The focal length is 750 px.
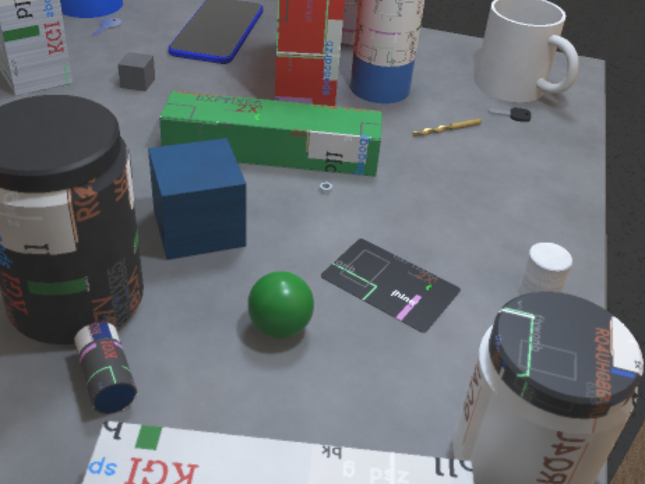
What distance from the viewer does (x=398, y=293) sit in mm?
530

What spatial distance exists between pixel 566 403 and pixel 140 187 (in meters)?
0.38

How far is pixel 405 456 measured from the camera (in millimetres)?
388

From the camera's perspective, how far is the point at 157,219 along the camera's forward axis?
0.56 meters

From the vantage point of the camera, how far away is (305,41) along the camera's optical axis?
25.53 inches

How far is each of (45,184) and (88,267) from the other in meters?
0.06

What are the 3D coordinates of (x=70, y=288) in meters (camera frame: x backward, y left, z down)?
(-0.439, 0.147, 0.027)

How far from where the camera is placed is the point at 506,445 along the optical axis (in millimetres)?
376

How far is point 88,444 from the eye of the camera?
0.42 m

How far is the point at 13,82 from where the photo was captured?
68.2 cm

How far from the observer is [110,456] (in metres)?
0.38

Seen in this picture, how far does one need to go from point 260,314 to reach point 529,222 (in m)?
0.25

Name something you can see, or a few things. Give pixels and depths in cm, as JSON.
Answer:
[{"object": "cylinder", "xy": [545, 268], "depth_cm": 51.0}, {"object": "ball", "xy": [281, 304], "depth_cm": 46.4}, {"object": "mug", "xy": [524, 49], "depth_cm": 70.7}]

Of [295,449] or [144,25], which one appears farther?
[144,25]

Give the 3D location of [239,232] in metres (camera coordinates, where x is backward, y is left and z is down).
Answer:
(-0.545, 0.060, -0.007)

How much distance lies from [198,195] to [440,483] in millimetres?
246
